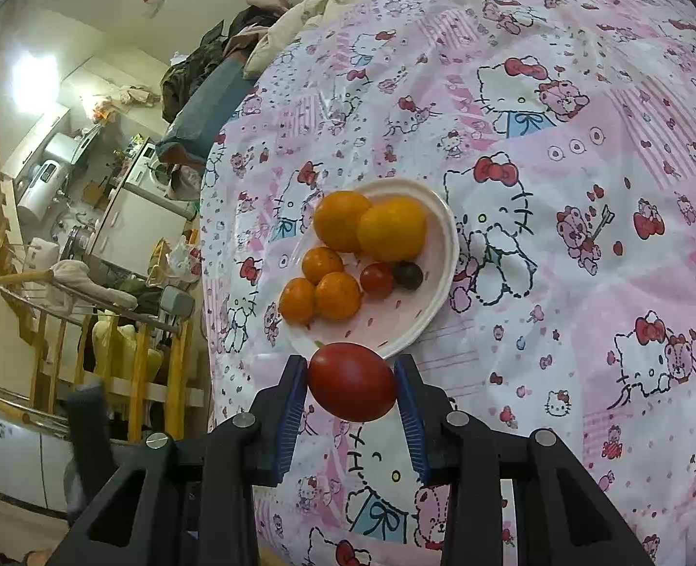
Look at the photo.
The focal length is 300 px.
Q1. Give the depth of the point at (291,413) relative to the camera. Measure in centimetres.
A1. about 9 centimetres

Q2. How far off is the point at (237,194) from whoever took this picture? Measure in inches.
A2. about 20 inches

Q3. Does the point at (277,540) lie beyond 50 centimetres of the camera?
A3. no

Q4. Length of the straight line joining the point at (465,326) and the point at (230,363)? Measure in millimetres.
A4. about 300 millimetres

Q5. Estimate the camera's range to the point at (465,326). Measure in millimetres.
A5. about 204 millimetres

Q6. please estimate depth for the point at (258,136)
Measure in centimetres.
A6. about 52 centimetres

